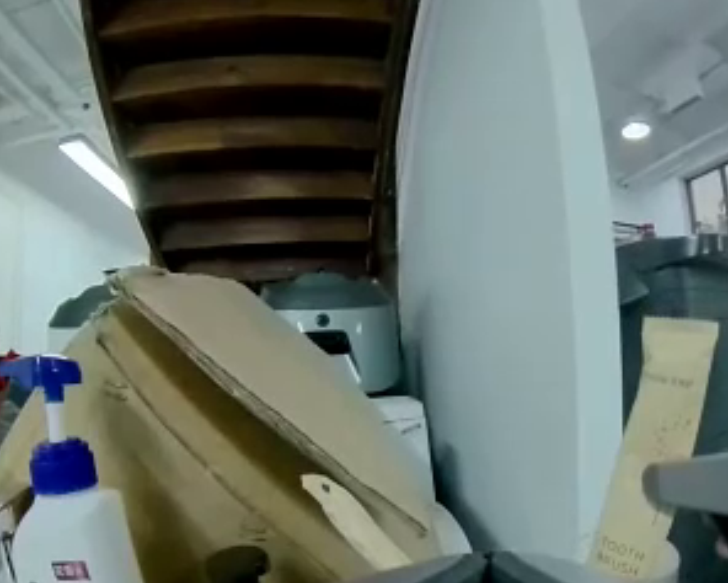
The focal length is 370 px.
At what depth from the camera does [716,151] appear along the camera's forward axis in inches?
157.75

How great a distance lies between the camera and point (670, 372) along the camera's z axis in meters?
0.170

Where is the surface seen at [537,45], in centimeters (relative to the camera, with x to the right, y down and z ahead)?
(29.4, -49.7, 63.3)

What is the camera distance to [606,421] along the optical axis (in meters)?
0.469

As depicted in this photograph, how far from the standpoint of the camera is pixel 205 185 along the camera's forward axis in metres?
1.906

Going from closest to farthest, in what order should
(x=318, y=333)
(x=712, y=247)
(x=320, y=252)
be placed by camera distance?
(x=712, y=247) < (x=318, y=333) < (x=320, y=252)

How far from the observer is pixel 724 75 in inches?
136.23

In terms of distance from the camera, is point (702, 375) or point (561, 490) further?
point (561, 490)

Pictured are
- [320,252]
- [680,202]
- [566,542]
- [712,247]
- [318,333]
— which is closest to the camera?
[566,542]

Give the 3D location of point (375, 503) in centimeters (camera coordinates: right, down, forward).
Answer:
(0.1, 13.9, 22.5)

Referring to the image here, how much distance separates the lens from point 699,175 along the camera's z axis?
441.6 centimetres

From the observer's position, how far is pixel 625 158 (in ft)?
15.741

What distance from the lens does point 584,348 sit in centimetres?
49.2

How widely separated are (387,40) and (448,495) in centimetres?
184.8

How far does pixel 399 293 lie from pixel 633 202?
460.0cm

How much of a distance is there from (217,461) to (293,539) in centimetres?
7.6

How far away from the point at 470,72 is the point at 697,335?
1087 mm

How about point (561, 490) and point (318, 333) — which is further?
point (318, 333)

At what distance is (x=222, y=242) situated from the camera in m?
2.087

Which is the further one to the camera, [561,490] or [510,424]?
[510,424]

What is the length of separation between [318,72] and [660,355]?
5.566 ft

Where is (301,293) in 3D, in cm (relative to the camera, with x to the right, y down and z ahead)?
(-20.6, 0.6, 128.4)

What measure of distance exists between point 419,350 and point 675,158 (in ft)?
19.473
